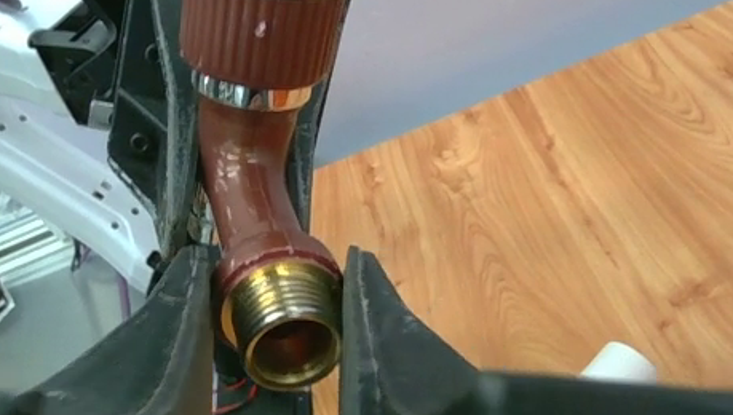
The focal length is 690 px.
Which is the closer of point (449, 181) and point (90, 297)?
point (449, 181)

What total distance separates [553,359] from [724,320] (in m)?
0.11

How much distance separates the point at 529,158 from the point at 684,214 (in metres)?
0.15

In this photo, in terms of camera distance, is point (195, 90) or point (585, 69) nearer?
point (195, 90)

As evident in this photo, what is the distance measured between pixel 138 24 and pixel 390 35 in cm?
57.0

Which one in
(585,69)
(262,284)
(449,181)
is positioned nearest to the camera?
(262,284)

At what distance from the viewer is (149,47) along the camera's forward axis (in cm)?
20.9

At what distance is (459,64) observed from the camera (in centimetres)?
78.4

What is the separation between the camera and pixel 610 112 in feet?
2.19

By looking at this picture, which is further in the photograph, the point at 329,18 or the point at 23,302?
the point at 23,302

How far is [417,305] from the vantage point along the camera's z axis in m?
0.58

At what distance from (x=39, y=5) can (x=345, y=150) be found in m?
0.50

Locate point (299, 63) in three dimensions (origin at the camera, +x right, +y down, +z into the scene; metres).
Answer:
(-0.015, -0.032, 0.148)

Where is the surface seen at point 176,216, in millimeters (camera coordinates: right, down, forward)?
(-47, 2, 164)

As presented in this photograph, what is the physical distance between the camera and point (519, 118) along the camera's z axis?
2.335 feet

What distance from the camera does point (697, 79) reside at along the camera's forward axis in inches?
25.84

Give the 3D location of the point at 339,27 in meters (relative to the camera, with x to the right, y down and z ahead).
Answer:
(-0.007, -0.042, 0.161)

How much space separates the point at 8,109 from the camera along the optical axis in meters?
0.48

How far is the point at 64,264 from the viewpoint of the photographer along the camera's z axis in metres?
0.83

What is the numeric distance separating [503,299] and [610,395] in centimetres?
52.8

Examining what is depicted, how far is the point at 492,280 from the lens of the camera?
1.876 feet

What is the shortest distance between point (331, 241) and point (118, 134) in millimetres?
470

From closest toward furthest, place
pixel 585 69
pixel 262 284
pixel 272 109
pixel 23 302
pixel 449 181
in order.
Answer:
pixel 262 284, pixel 272 109, pixel 449 181, pixel 585 69, pixel 23 302
